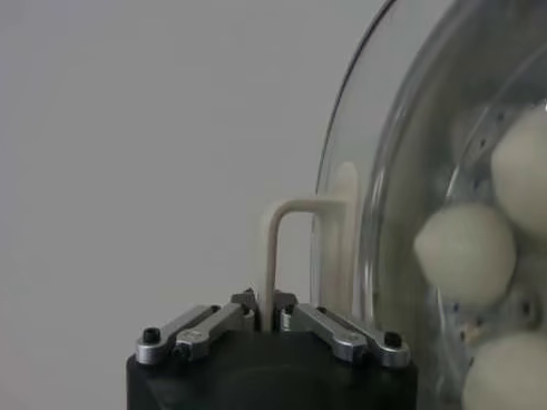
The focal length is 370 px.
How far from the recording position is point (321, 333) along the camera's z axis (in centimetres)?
17.8

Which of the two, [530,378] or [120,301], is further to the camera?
[120,301]

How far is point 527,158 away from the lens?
210 millimetres

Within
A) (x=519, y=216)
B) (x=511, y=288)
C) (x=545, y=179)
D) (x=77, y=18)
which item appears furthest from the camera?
(x=77, y=18)

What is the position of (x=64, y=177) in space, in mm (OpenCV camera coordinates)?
(-298, -39, 498)

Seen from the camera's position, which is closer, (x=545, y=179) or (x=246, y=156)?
(x=545, y=179)

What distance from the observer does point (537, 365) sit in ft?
0.700

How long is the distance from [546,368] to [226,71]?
45.0 centimetres

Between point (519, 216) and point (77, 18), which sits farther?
point (77, 18)

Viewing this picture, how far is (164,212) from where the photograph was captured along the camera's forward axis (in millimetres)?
511

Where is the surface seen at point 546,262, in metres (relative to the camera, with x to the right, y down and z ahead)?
(0.172, 0.036, 0.243)

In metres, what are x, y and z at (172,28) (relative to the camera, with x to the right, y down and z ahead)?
(-0.138, -0.238, 0.485)

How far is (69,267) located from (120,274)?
7.4 centimetres

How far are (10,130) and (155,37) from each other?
0.242 m

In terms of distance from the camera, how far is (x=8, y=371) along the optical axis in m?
0.497

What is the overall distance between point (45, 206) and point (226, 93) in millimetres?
304

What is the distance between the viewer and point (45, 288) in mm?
500

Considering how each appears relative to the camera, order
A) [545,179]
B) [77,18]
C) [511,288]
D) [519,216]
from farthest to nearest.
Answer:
1. [77,18]
2. [511,288]
3. [519,216]
4. [545,179]

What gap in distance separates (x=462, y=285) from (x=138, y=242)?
40.5 centimetres

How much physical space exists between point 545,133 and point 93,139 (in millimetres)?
498

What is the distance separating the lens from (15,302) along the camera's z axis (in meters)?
0.497

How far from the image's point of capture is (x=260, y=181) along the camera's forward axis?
521 mm

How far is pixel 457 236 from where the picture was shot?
0.274 meters
